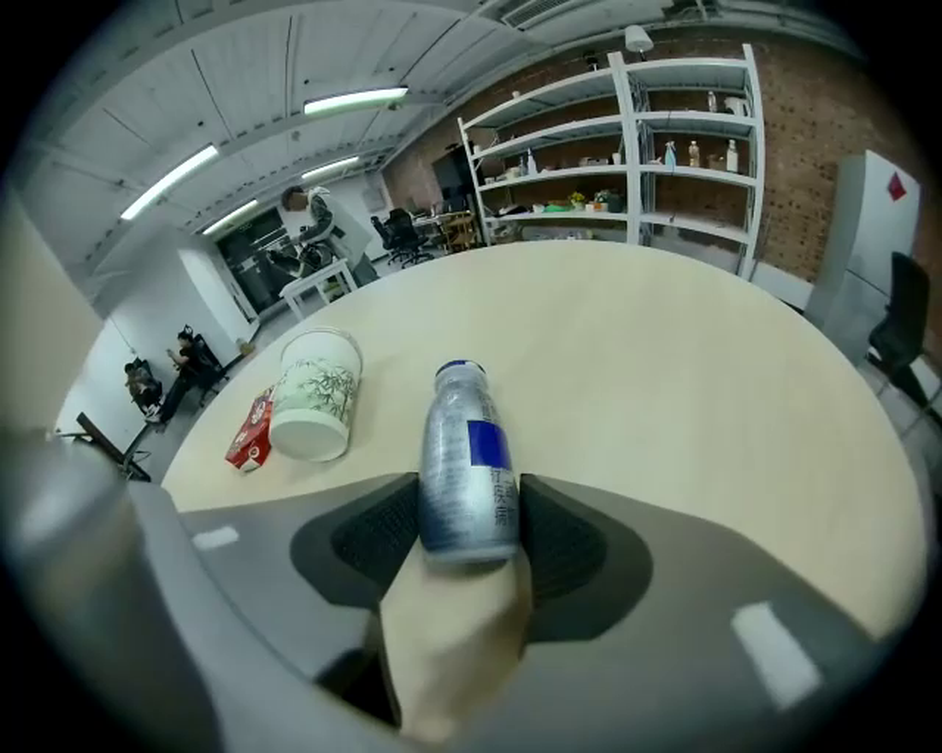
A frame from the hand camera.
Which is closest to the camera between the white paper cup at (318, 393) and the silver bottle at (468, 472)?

The silver bottle.

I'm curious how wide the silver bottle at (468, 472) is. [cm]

4.0cm.

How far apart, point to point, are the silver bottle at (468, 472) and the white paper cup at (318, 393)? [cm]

12.1cm.

